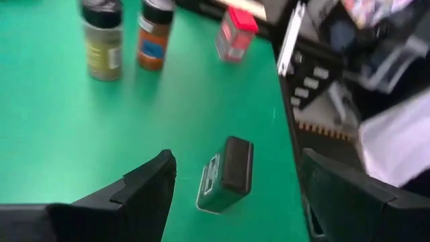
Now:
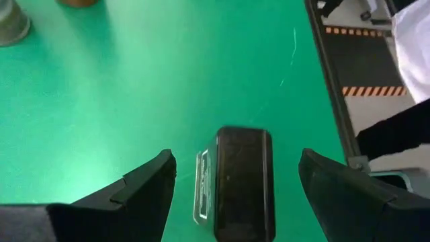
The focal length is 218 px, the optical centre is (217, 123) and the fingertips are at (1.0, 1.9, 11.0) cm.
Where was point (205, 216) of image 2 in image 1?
[210, 189]
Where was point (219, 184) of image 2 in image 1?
[224, 163]
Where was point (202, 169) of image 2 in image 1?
[210, 169]
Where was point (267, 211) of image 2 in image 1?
[247, 180]
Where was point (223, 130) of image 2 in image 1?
[229, 138]
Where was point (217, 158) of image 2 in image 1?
[224, 153]
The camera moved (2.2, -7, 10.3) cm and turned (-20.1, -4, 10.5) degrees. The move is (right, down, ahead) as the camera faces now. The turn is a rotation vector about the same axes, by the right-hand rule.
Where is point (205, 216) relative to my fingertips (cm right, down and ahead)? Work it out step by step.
Match in image 1: (210, 189)
Lens distortion: small
Without the rotation = (210, 189) rotated by (20.1, 4, -10.5) degrees = (230, 110)
Parallax in y = 110 - 216 = -106 px
Pixels from centre = 110 - 123 = -13 px
Depth = (focal length * move down - pixels from centre * move ahead) / parallax = (218 * (-7) - (-13) * 10.3) / (-106) = (-1526 - (-133.9)) / (-106) = -1392.1 / (-106) = 13.1 cm
Right of the camera = (x - centre x) * depth / focal length = (205 - 217) * 13.1 / 218 = -0.7 cm
Down from the camera = (y - centre y) * depth / focal length = (216 - 123) * 13.1 / 218 = 5.6 cm
From the fingertips = (right, down, depth) - fingertips = (-0.7, 5.6, 13.1) - (1.0, 1.9, 11.0) = (-1.7, 3.7, 2.1) cm
Between the fingers? no
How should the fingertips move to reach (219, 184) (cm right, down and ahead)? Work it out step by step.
Match in image 1: (224, 163)
Lens distortion: small
Without the rotation = (224, 163) rotated by (20.1, 4, -10.5) degrees = (239, 83)
Parallax in y = 83 - 184 = -101 px
Pixels from centre = 83 - 123 = -40 px
Depth = (focal length * move down - pixels from centre * move ahead) / parallax = (218 * (-7) - (-40) * 10.3) / (-101) = (-1526 - (-412)) / (-101) = -1114 / (-101) = 11.0 cm
Right of the camera = (x - centre x) * depth / focal length = (219 - 217) * 11.0 / 218 = 0.1 cm
Down from the camera = (y - centre y) * depth / focal length = (184 - 123) * 11.0 / 218 = 3.1 cm
From the fingertips = (right, down, depth) - fingertips = (0.1, 3.1, 11.0) - (1.0, 1.9, 11.0) = (-0.9, 1.2, 0.0) cm
Between the fingers? maybe
